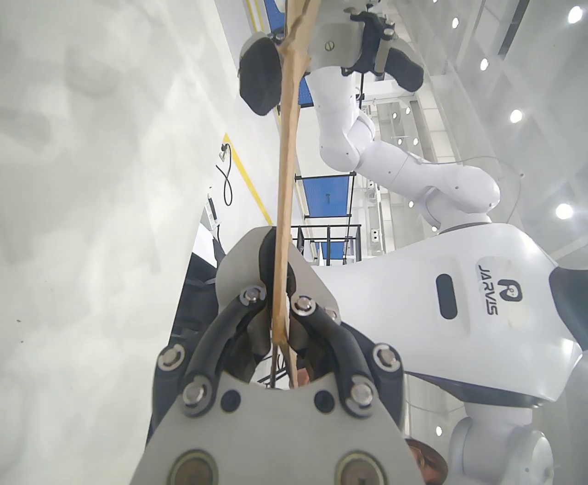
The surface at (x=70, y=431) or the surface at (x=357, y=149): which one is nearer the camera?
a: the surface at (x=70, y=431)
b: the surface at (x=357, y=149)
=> a
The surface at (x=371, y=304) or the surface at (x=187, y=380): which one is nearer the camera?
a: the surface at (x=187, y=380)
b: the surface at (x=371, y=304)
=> a
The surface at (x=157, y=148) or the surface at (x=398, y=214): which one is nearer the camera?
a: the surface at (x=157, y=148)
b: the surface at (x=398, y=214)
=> a
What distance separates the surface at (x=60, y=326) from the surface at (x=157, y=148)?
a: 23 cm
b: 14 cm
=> a
